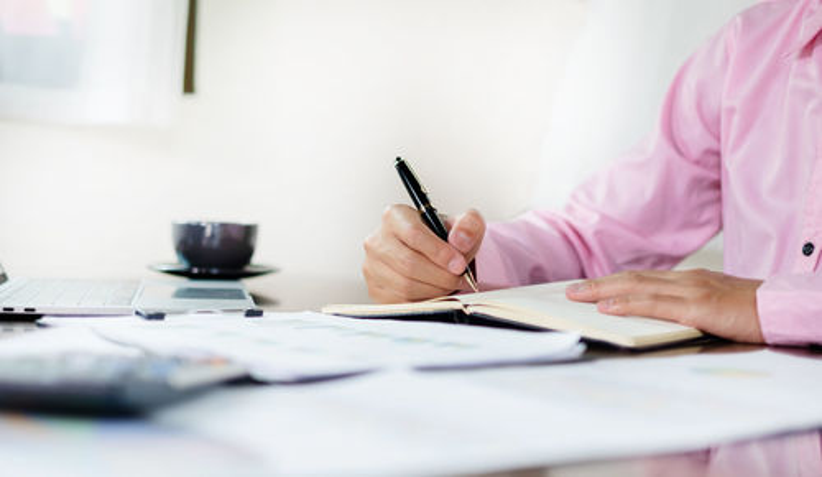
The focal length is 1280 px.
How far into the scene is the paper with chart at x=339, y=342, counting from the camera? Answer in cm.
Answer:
90 cm
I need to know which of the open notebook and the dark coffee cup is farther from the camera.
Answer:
the dark coffee cup
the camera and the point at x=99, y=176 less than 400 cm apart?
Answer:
yes
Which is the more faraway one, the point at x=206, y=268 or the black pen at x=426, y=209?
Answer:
the point at x=206, y=268
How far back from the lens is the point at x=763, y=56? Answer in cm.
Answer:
149 cm
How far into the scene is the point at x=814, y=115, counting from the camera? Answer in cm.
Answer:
141 cm
